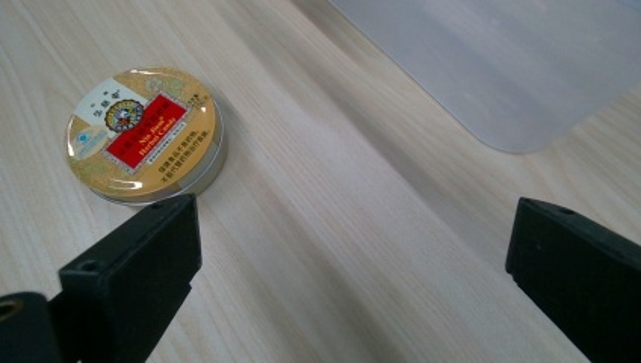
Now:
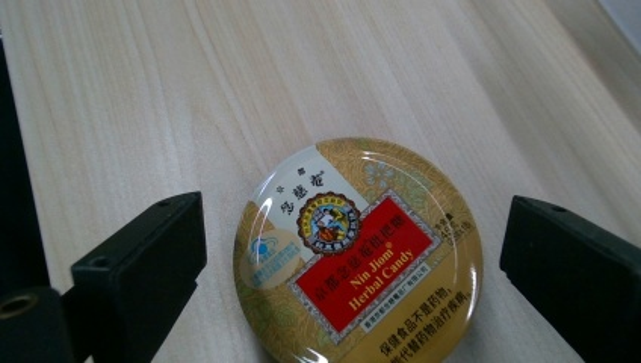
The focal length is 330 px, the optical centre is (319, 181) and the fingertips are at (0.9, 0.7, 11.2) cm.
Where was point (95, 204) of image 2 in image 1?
out of view
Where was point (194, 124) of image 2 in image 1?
[47, 99]
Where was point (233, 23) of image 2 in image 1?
[69, 33]
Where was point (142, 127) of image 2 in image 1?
[7, 108]
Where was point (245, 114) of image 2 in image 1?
[83, 84]
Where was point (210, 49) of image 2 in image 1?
[54, 51]
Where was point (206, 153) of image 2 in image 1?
[57, 113]
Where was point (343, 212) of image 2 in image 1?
[132, 108]
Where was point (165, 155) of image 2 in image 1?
[26, 120]
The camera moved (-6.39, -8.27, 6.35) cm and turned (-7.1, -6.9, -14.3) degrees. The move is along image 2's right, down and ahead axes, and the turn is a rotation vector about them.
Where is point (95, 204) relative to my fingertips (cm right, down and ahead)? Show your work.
Match in image 1: out of view, so can't triangulate
Estimated depth ≈ 12.4 cm
Right of the camera = (x - centre x) · depth / focal length = (95 - 319) · 12.4 / 330 = -8.4 cm
Down from the camera = (y - centre y) · depth / focal length = (204 - 181) · 12.4 / 330 = 0.9 cm
From the fingertips = (right, down, depth) - fingertips = (-8.4, 0.9, 12.4) - (0.9, 0.7, 11.2) = (-9.3, 0.2, 1.2) cm
Between the fingers? no
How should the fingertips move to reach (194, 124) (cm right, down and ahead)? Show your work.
Match in image 1: (47, 99)
Lens distortion: small
With the camera's turn undone = (47, 99) rotated by (7.1, 6.9, 14.3) degrees = (128, 4)
Parallax in y = 4 - 124 = -120 px
Pixels from centre = 4 - 181 = -177 px
Depth = (focal length · move down - pixels from centre · move ahead) / parallax = (330 · (-8.27) - (-177) · 6.35) / (-120) = (-2729.1 - (-1123.95)) / (-120) = -1605.15 / (-120) = 13.4 cm
Right of the camera = (x - centre x) · depth / focal length = (194 - 319) · 13.4 / 330 = -5.1 cm
Down from the camera = (y - centre y) · depth / focal length = (124 - 181) · 13.4 / 330 = -2.3 cm
From the fingertips = (right, down, depth) - fingertips = (-5.1, -2.3, 13.4) - (0.9, 0.7, 11.2) = (-6.0, -3.0, 2.2) cm
Between the fingers? no
